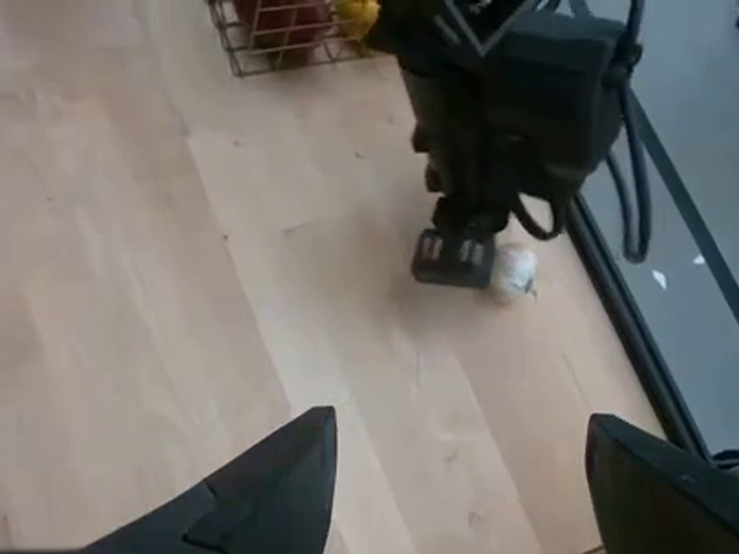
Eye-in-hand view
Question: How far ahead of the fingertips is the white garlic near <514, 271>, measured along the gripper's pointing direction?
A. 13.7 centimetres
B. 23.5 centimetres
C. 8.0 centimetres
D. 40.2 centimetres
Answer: D

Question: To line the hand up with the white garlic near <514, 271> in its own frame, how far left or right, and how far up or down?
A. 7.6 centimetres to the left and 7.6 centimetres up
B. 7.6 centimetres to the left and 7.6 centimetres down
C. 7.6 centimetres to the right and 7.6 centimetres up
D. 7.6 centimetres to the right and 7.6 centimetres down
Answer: D

